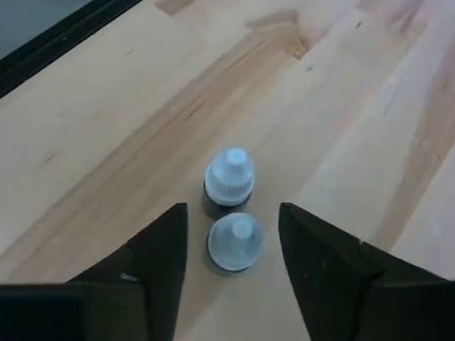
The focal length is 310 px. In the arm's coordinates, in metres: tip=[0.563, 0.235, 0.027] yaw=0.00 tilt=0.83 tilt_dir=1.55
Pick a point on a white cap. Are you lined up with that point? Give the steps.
White cap: pixel (229, 171)
Going straight down, the gripper lands at: (239, 220)
Error right in the image ≈ -0.004 m
Error up in the image ≈ 0.012 m
Image right, in the arm's axes = (cos(yaw), sin(yaw)) = (cos(0.00), sin(0.00)) = (1.000, 0.000)
Image up, in the arm's axes = (-sin(yaw), cos(yaw)) = (0.000, 1.000)
Move = error right · image right + error up · image up = -0.004 · (1.000, 0.000) + 0.012 · (0.000, 1.000) = (-0.004, 0.012) m
Goal = tip + move = (0.563, 0.235) + (-0.004, 0.012) = (0.559, 0.247) m
Length of the move = √((-0.004)² + 0.012²) = 0.013 m
Lined up (within 0.02 m)? 0.013 < 0.02, so yes
